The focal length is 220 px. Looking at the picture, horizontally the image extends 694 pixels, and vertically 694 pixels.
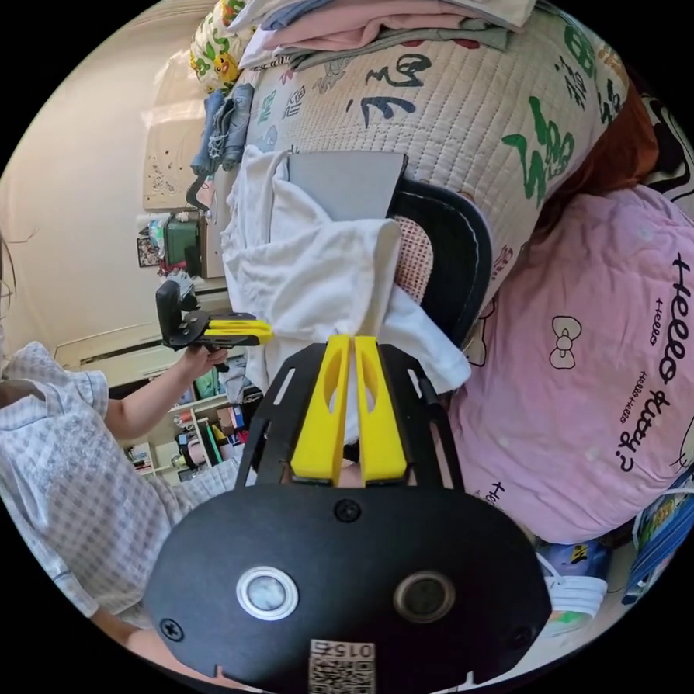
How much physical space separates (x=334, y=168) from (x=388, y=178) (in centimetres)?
8.7

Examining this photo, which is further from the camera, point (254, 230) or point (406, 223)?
point (254, 230)

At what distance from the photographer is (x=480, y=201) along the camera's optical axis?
146 mm

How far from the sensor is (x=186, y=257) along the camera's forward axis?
156.8 cm

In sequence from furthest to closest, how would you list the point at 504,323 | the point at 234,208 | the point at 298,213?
the point at 234,208 → the point at 504,323 → the point at 298,213

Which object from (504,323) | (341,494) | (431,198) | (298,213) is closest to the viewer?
(341,494)

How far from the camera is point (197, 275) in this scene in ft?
5.665

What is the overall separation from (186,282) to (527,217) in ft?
7.572

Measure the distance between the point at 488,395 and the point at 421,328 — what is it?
0.342 m

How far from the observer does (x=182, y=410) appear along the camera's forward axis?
1710mm

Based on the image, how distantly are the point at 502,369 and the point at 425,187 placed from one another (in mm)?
365

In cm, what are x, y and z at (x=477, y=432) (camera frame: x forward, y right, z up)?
(44.5, 31.0, -20.4)

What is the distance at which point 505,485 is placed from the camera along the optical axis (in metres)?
0.401

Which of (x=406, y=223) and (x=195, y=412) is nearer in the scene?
(x=406, y=223)

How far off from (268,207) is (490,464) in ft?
2.389

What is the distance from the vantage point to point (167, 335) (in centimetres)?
29.6

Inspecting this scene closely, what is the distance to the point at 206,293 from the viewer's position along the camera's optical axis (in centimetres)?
187.7

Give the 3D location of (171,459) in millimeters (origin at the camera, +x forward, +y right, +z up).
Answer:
(1626, -1805, -1157)

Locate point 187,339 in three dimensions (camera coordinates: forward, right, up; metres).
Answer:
(0.304, -0.263, 0.012)

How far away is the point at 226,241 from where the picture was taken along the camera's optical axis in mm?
584

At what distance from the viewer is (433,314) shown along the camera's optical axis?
0.181 meters

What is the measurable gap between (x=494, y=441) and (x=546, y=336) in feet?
0.912

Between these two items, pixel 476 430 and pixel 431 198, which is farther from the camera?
pixel 476 430
